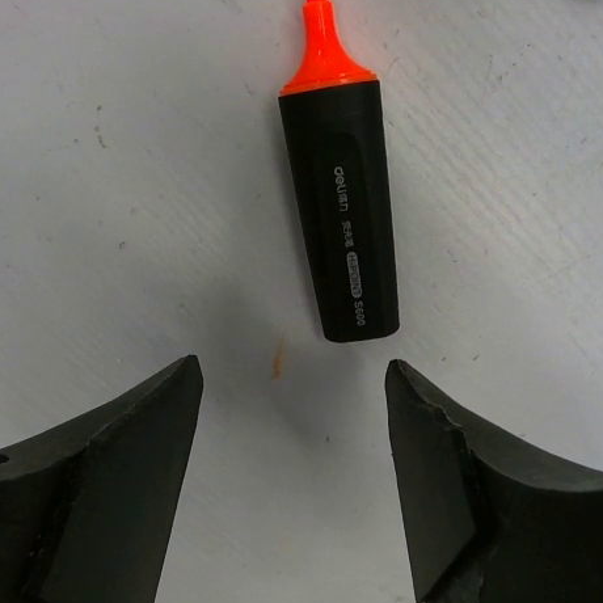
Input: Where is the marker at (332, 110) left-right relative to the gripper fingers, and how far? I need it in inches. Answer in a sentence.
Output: The arm's lateral step to align the jaws with the marker at (332, 110) is 0.4 inches to the right.
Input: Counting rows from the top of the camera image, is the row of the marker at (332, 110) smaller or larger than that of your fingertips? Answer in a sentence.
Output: The row number is smaller for the marker at (332, 110).
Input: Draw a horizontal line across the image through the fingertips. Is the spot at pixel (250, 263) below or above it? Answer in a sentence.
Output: In the image, the spot at pixel (250, 263) is above the fingertips.
